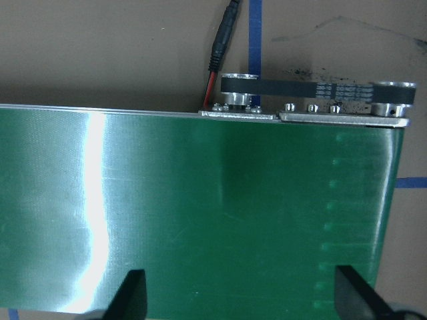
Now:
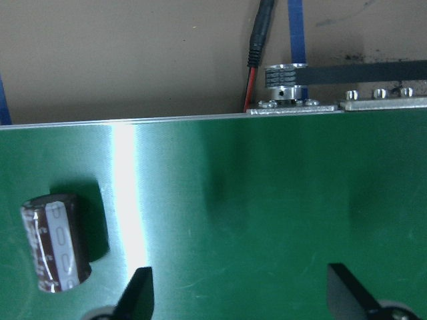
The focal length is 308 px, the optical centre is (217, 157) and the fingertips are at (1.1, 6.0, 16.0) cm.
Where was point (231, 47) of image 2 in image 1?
[195, 50]
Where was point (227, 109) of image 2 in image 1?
[187, 107]
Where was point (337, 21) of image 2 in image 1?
[290, 38]
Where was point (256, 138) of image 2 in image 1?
[205, 137]
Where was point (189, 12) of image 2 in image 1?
[159, 13]
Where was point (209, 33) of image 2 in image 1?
[176, 36]
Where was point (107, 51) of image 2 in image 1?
[79, 41]
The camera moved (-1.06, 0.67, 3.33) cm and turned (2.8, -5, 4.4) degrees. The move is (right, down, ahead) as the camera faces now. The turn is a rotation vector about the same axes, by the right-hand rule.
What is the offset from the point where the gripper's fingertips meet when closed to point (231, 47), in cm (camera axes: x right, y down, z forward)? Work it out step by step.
Match in image 1: (195, 50)
Lens distortion: small
Corrected for the turn = (195, 50) rotated by (-2.8, 5, -4.4) degrees = (215, 68)
Parallax in y = 68 - 47 = 21 px
Pixels from centre = 68 - 157 = -89 px
Depth = (focal length · move down - pixels from centre · move ahead) / parallax = (308 · 0.67 - (-89) · 3.33) / 21 = (206.36 - (-296.37)) / 21 = 502.73 / 21 = 23.9 cm
Right of the camera = (x - centre x) · depth / focal length = (231 - 217) · 23.9 / 308 = 1.1 cm
Down from the camera = (y - centre y) · depth / focal length = (47 - 157) · 23.9 / 308 = -8.5 cm
From the fingertips = (right, down, depth) - fingertips = (1.1, -8.5, 23.9) - (1.1, 6.0, 16.0) = (0.0, -14.5, 7.9) cm
Between the fingers? no
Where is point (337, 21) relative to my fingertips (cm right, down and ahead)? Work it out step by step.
Match in image 1: (290, 38)
Lens distortion: small
Corrected for the turn = (290, 38) rotated by (-2.8, 5, -4.4) degrees = (308, 46)
Parallax in x = 308 - 337 = -29 px
Pixels from centre = 308 - 217 = 91 px
Depth = (focal length · move right - pixels from centre · move ahead) / parallax = (308 · (-1.06) - 91 · 3.33) / (-29) = (-326.48 - 303.03) / (-29) = -629.51 / (-29) = 21.7 cm
Right of the camera = (x - centre x) · depth / focal length = (337 - 217) · 21.7 / 308 = 8.5 cm
Down from the camera = (y - centre y) · depth / focal length = (21 - 157) · 21.7 / 308 = -9.6 cm
From the fingertips = (right, down, depth) - fingertips = (8.5, -9.6, 21.7) - (1.1, 6.0, 16.0) = (7.4, -15.6, 5.7) cm
Between the fingers? no
